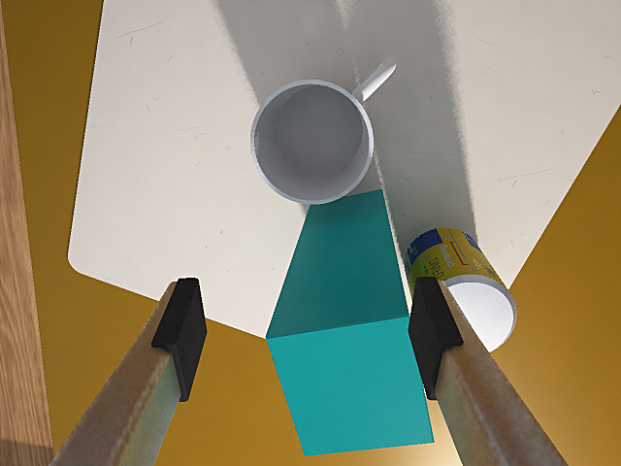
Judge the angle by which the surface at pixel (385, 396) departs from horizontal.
0 deg
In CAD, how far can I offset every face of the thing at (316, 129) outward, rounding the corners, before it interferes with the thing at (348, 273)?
0.02 m
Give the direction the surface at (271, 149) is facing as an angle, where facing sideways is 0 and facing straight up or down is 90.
3 deg
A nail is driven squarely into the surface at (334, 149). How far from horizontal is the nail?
90 deg
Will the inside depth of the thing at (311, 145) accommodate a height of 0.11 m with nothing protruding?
no
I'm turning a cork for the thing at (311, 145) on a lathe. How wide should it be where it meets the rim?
0.09 m
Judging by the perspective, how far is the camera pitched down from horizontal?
68 deg
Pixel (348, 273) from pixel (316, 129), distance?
0.18 m
